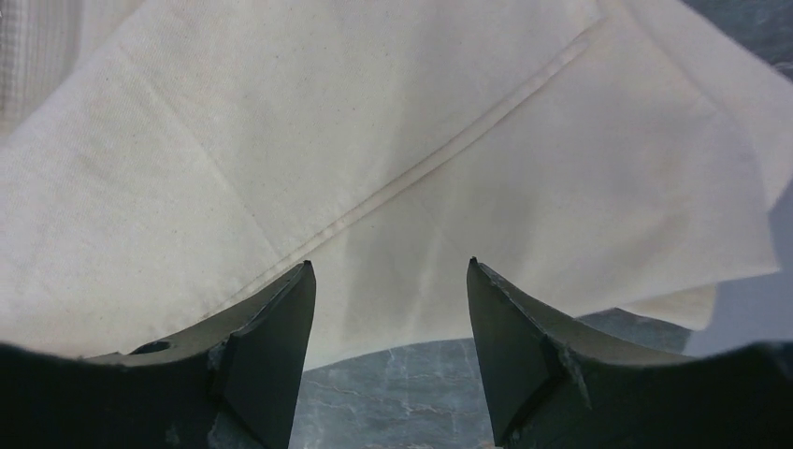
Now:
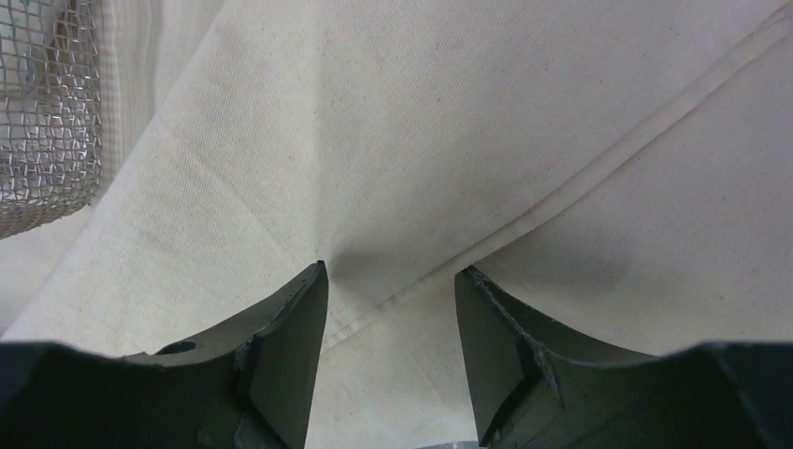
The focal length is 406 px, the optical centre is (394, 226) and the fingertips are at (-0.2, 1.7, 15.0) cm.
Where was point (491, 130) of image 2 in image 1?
[424, 81]
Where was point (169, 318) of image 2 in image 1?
[93, 254]
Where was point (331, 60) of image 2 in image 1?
[297, 13]
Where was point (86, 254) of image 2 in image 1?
[3, 175]
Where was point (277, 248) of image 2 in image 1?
[223, 183]
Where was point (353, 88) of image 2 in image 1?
[315, 39]
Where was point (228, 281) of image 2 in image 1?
[167, 215]
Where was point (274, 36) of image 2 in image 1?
out of view
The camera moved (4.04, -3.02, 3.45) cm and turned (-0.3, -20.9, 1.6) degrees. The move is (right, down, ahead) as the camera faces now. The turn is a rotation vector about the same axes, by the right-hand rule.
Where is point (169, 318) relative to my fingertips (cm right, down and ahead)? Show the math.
Match in image 1: (93, 254)
Lens distortion: small
Corrected for the turn = (93, 254) rotated by (0.3, 20.9, -1.6) degrees = (281, 253)
Shift in x = 281 - 169 = 112 px
Pixels from centre = 281 - 394 = -113 px
Depth = (focal length * move right - pixels from centre * move ahead) / shift = (406 * 4.04 - (-113) * 3.45) / 112 = (1640.24 - (-389.85)) / 112 = 2030.09 / 112 = 18.1 cm
Right of the camera = (x - centre x) * depth / focal length = (169 - 394) * 18.1 / 406 = -10.0 cm
Down from the camera = (y - centre y) * depth / focal length = (318 - 226) * 18.1 / 406 = 4.1 cm
From the fingertips = (right, down, depth) - fingertips = (-10.0, 4.1, 18.1) - (-0.2, 1.7, 15.0) = (-9.8, 2.4, 3.1) cm
Would the fingertips close on that exact spot? no
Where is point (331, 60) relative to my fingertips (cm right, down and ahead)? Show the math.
Match in image 1: (297, 13)
Lens distortion: small
Corrected for the turn = (297, 13) rotated by (0.3, 20.9, -1.6) degrees = (441, 16)
Shift in x = 441 - 331 = 110 px
Pixels from centre = 441 - 394 = 47 px
Depth = (focal length * move right - pixels from centre * move ahead) / shift = (406 * 4.04 - 47 * 3.45) / 110 = (1640.24 - 162.15) / 110 = 1478.09 / 110 = 13.4 cm
Right of the camera = (x - centre x) * depth / focal length = (331 - 394) * 13.4 / 406 = -2.1 cm
Down from the camera = (y - centre y) * depth / focal length = (60 - 226) * 13.4 / 406 = -5.5 cm
From the fingertips = (right, down, depth) - fingertips = (-2.1, -5.5, 13.4) - (-0.2, 1.7, 15.0) = (-1.9, -7.2, -1.6) cm
Would the fingertips close on that exact spot? no
